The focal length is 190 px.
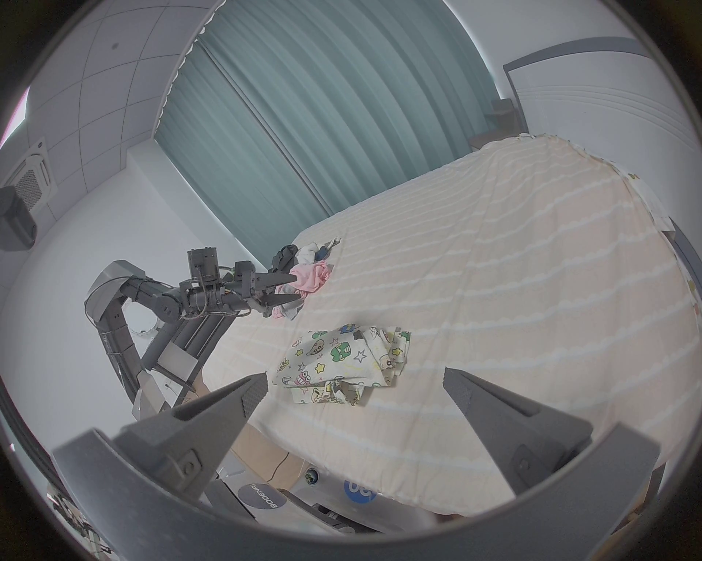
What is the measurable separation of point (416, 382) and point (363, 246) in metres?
0.61

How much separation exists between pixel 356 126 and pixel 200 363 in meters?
2.96

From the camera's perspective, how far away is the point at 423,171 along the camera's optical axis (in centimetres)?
133.6

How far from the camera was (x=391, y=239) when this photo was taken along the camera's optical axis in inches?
28.37

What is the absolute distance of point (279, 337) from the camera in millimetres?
677

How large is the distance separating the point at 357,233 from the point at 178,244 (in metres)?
2.48

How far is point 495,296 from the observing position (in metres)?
0.32

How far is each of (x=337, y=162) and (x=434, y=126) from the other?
0.83 m

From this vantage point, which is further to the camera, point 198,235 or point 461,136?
point 198,235

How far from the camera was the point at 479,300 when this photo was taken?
0.34 m

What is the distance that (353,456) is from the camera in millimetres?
262

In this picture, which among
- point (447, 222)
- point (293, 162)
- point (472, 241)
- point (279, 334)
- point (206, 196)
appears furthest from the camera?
point (206, 196)

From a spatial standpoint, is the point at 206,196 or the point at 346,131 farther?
the point at 206,196

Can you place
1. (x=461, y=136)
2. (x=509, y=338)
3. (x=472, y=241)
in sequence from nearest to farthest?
(x=509, y=338)
(x=472, y=241)
(x=461, y=136)

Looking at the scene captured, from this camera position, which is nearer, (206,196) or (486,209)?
(486,209)

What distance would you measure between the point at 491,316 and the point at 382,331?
8.74 inches

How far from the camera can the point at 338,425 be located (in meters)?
0.32

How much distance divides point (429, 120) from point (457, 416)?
1.64 meters

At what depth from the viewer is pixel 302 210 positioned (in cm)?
192.5

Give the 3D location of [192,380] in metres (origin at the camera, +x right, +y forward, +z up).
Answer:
(-2.116, 1.891, -1.333)

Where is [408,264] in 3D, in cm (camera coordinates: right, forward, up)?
(17.4, 55.3, 5.1)

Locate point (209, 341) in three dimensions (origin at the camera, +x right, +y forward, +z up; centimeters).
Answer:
(-176.7, 196.7, -75.0)

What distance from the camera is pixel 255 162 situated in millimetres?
1621
